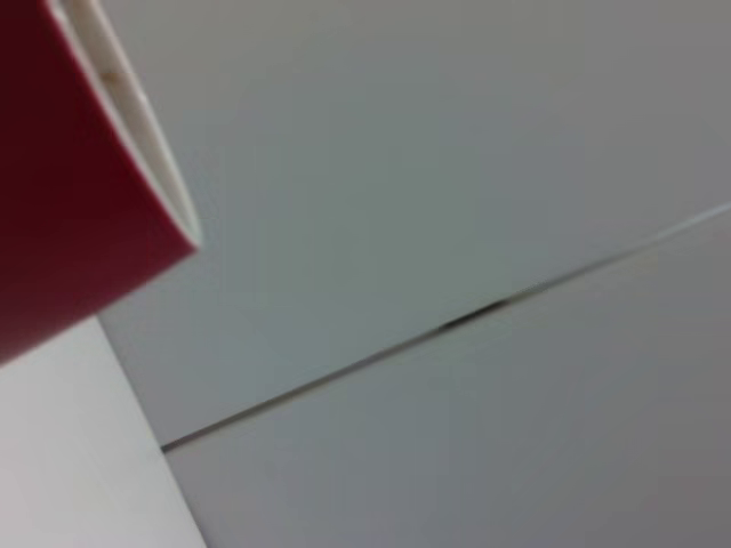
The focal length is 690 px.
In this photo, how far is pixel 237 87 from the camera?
1.344ft

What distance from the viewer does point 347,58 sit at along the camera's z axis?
0.418m

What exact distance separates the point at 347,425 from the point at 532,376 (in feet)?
0.411

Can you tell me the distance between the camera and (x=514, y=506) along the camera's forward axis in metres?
0.465

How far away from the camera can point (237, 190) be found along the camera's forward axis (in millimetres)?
417

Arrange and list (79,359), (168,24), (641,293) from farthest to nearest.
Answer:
(641,293)
(168,24)
(79,359)

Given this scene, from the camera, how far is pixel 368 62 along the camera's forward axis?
42.1 cm

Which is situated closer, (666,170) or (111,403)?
(111,403)

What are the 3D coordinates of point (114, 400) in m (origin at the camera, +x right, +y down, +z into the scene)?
(-0.140, 0.068, 0.378)

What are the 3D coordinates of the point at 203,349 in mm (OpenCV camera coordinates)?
(-104, 46, 426)

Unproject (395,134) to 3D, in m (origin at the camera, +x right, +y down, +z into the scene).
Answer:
(0.014, -0.088, 0.429)

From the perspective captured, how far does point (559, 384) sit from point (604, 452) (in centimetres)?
5.8

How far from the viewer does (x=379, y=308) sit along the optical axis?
0.440 meters

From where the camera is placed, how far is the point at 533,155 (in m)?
0.442

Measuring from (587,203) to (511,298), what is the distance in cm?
7.8

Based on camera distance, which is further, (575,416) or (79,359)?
(575,416)

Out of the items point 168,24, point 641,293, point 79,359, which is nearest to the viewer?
point 79,359

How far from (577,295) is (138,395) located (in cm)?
28.4

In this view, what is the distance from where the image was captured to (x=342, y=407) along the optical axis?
1.451 feet

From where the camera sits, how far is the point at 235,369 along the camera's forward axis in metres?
0.430

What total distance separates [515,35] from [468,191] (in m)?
0.099

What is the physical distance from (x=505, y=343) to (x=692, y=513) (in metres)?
0.180

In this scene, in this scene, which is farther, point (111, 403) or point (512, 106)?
point (512, 106)
